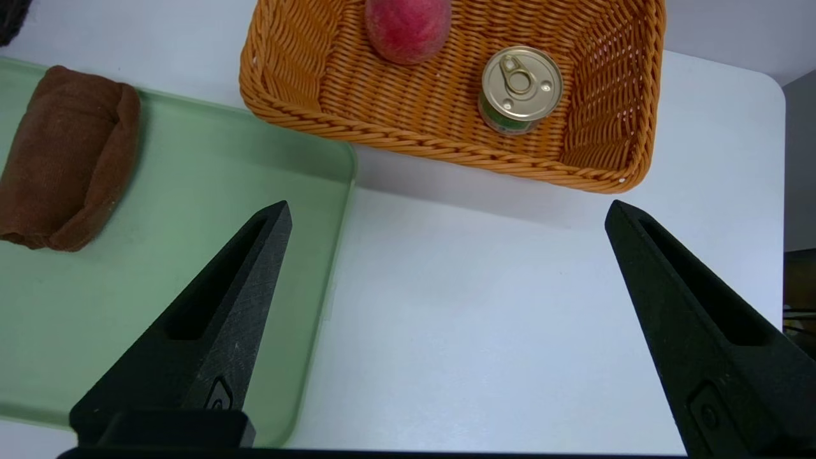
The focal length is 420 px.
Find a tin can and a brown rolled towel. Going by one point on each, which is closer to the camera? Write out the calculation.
Tin can: at (521, 87), depth ≈ 33.8 cm
Brown rolled towel: at (63, 159), depth ≈ 28.3 cm
Compare the depths: 28.3 < 33.8
Answer: brown rolled towel
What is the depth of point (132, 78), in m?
0.360
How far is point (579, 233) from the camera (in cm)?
37.2
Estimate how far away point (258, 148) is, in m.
0.356
